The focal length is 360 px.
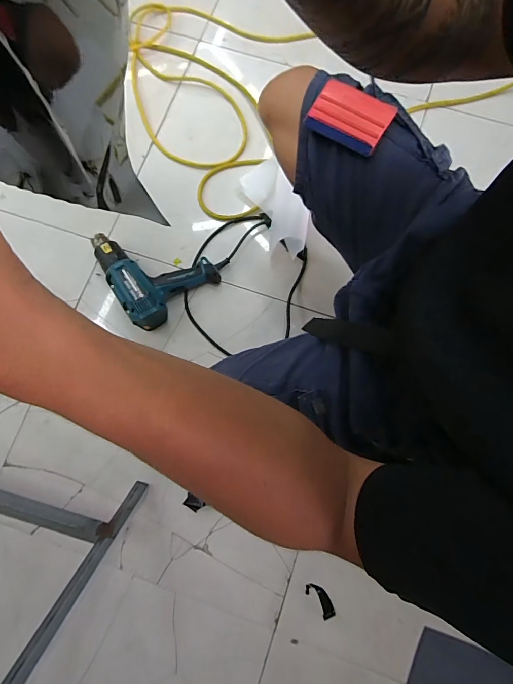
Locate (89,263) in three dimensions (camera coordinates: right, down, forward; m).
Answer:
(-0.388, -0.183, 0.834)

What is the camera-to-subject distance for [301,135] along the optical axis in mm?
491

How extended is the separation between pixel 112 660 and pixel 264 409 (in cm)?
77.3

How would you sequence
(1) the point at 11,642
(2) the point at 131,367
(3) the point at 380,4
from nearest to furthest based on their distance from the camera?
(2) the point at 131,367 < (3) the point at 380,4 < (1) the point at 11,642

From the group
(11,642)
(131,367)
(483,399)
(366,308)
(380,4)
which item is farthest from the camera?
(11,642)

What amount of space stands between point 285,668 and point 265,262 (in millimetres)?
750

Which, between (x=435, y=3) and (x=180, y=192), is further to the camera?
(x=180, y=192)

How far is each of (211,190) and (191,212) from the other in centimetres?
6.8

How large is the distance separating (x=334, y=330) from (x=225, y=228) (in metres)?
0.45

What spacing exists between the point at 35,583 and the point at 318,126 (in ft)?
2.83

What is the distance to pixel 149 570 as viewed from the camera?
664mm

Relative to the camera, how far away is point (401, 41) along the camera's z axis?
0.22 metres

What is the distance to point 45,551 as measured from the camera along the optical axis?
66.2 centimetres

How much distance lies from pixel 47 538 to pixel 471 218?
85.1 cm

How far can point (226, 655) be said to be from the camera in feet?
2.11

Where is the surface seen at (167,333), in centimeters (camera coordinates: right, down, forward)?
(-19.3, -1.8, 77.3)

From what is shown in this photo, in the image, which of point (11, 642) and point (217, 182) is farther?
point (217, 182)

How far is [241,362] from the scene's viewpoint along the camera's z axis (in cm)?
61.5

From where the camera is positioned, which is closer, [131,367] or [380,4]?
[131,367]

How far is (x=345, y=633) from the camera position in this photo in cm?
62.3

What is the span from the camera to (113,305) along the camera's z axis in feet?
2.54

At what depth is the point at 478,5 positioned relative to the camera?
22.4 centimetres

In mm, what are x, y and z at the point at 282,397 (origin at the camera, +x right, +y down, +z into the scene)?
(35, 76, 488)
